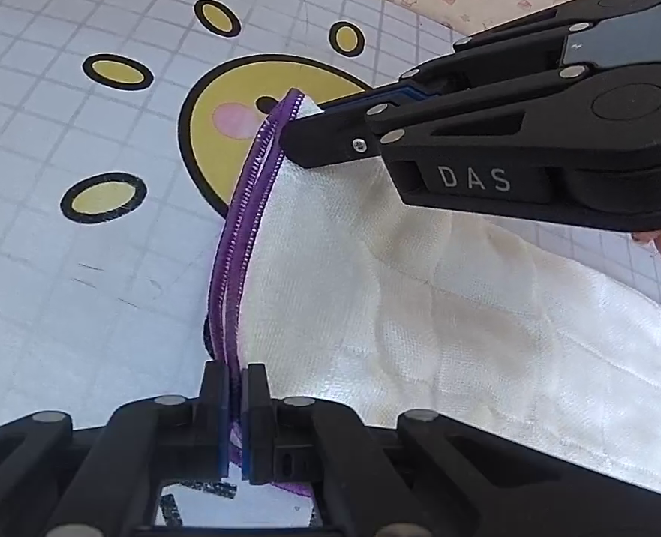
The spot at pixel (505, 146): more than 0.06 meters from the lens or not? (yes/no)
yes
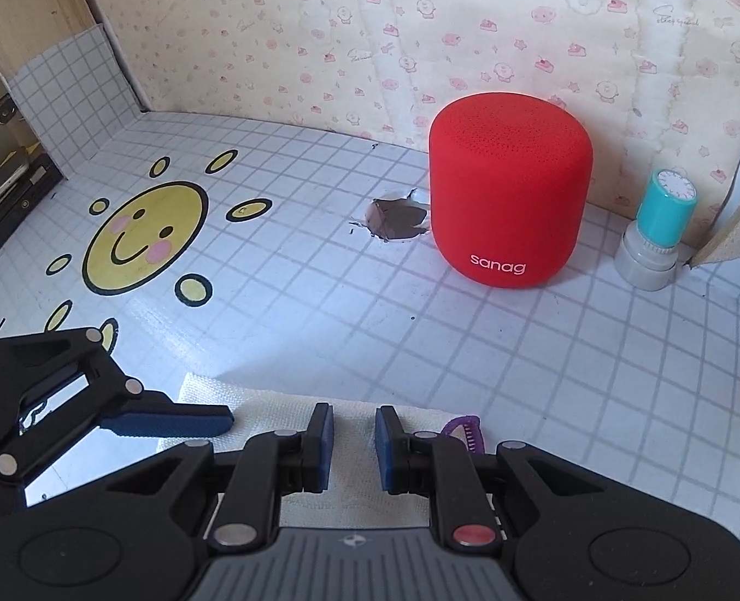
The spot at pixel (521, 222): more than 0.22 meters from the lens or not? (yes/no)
no
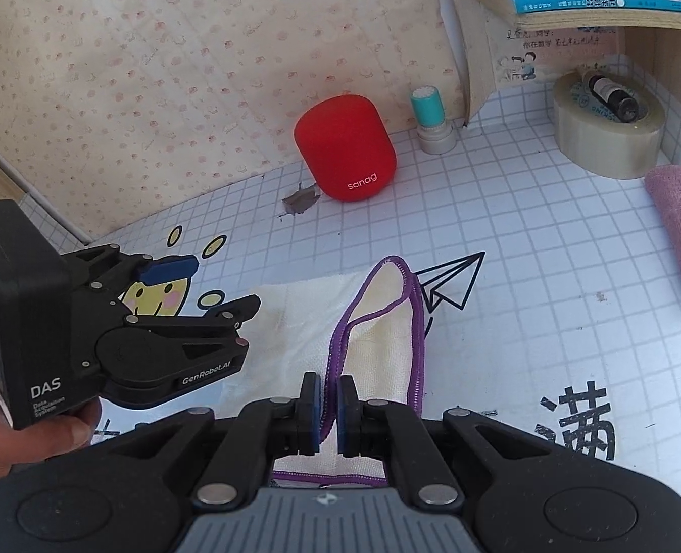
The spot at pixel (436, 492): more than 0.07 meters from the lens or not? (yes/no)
no
